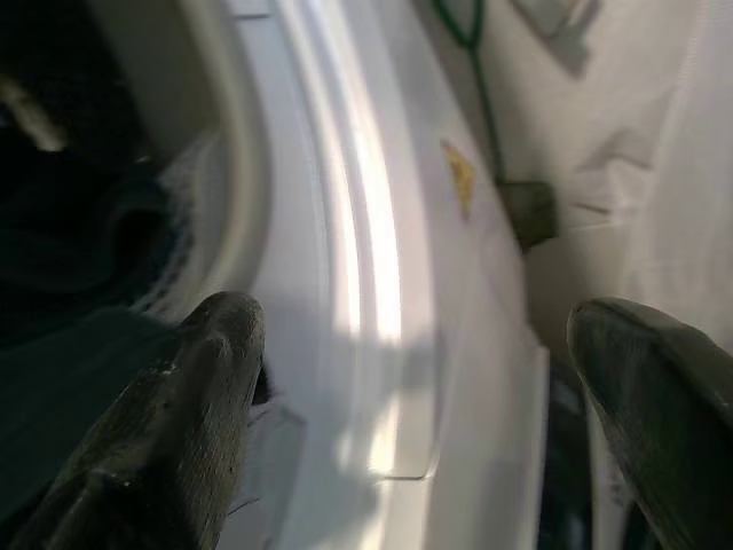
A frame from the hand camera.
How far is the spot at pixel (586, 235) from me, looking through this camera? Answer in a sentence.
The spot at pixel (586, 235) sits 45.9 cm from the camera.
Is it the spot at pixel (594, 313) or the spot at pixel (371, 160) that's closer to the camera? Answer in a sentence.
Between the spot at pixel (594, 313) and the spot at pixel (371, 160), the one more in the foreground is the spot at pixel (594, 313).
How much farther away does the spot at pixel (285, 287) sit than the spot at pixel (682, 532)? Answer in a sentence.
The distance from the camera to the spot at pixel (285, 287) exceeds that to the spot at pixel (682, 532) by 11.6 cm.
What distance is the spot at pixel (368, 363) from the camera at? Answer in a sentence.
The spot at pixel (368, 363) lies at roughly 20.9 cm from the camera.
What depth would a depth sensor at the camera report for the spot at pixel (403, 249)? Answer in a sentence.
The distance between the camera and the spot at pixel (403, 249) comes out to 22.0 cm.
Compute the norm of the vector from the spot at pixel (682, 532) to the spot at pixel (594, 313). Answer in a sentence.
The segment joining the spot at pixel (682, 532) and the spot at pixel (594, 313) has a length of 3.8 cm.
